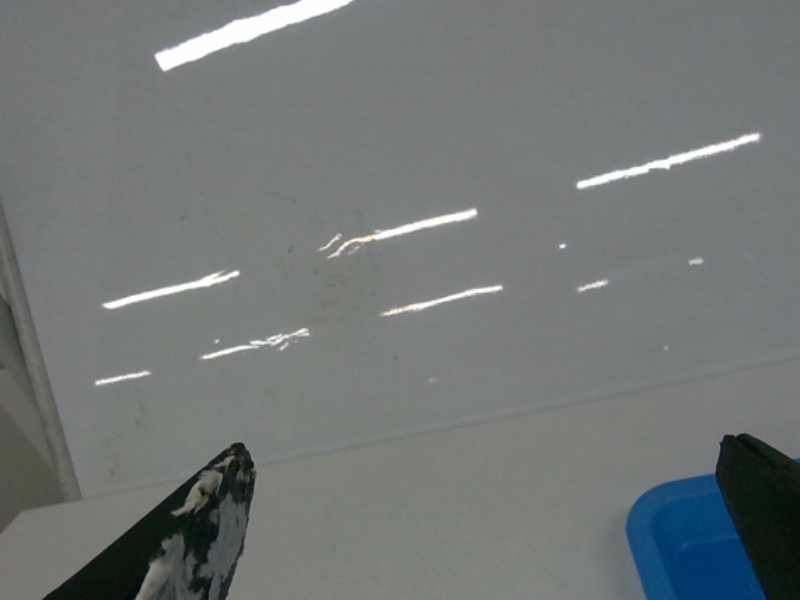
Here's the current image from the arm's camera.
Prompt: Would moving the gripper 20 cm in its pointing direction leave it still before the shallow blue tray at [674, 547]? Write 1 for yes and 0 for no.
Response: 0

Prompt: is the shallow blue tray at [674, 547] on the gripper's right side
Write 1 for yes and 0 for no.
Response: 1

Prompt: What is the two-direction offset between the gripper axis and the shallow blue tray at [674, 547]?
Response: right 12.8 cm, then down 19.8 cm

